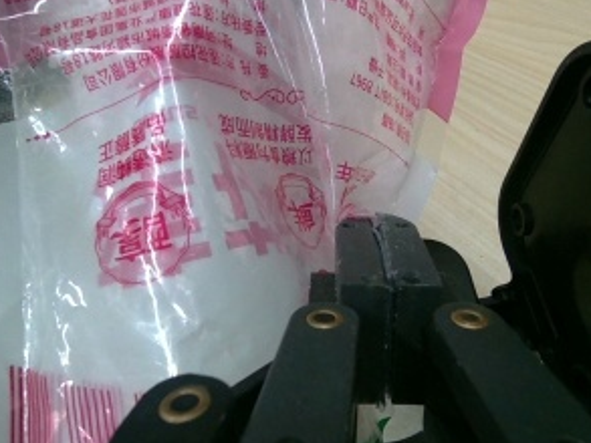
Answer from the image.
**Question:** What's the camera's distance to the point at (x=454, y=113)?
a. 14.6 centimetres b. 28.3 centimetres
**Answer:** b

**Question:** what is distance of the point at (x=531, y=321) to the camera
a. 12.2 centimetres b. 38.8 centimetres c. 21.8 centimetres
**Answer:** a

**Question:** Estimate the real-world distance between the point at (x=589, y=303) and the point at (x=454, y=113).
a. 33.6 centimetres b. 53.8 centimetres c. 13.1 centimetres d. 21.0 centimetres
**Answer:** d

